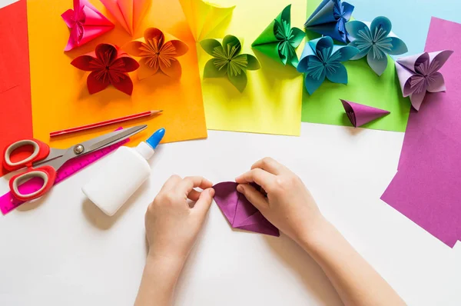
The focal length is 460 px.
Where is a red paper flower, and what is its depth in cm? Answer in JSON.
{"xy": [107, 68], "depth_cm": 68.1}
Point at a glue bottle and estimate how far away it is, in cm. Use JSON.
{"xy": [122, 175], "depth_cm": 65.4}
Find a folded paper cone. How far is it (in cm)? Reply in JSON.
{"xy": [362, 113], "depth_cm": 69.9}
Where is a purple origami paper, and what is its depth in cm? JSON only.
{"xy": [241, 210], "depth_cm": 67.3}
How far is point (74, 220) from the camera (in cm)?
67.3
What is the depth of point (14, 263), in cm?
65.8
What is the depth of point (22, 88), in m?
0.70
